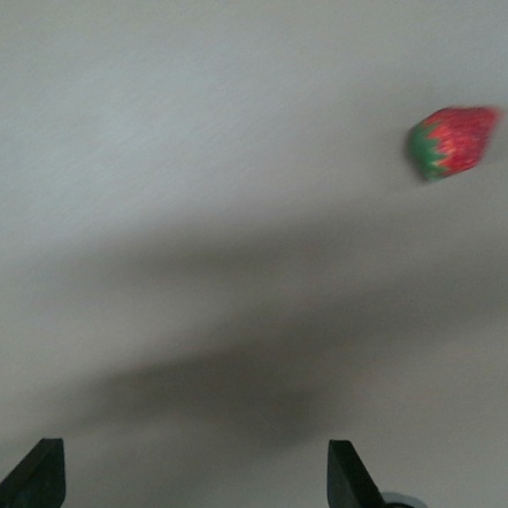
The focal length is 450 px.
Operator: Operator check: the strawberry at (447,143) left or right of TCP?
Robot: Right.
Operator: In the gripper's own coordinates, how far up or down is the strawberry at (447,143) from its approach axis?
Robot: 12.2 cm up.
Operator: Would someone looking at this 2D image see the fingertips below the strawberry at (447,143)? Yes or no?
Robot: Yes.
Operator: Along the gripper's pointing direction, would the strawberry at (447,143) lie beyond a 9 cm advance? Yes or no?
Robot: No.
